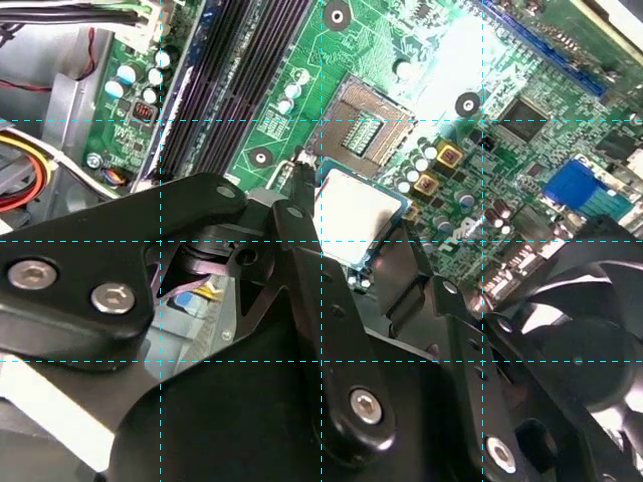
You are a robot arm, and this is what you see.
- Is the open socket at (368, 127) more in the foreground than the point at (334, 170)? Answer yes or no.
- no
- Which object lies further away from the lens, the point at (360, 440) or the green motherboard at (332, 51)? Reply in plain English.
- Given the point at (360, 440) and the green motherboard at (332, 51), the farther one from the lens is the green motherboard at (332, 51).
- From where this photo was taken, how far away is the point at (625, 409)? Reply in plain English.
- Looking through the camera, the point at (625, 409) is about 13.6 centimetres away.
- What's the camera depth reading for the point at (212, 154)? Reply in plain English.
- The range from the camera to the point at (212, 154) is 20.3 centimetres.
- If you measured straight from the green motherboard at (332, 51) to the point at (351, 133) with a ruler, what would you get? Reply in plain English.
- From the green motherboard at (332, 51) to the point at (351, 133) it is 3.9 centimetres.
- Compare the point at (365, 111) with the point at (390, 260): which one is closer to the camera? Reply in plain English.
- In this photo, of the point at (365, 111) and the point at (390, 260), the one closer to the camera is the point at (390, 260).
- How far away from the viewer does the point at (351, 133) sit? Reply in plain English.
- The point at (351, 133) appears at a camera distance of 19.8 centimetres.
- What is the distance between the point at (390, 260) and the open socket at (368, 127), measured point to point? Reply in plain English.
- The vector from the point at (390, 260) to the open socket at (368, 127) has a length of 8.0 centimetres.
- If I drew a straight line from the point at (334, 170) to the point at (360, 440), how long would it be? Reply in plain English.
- The straight-line distance between the point at (334, 170) and the point at (360, 440) is 9.9 centimetres.
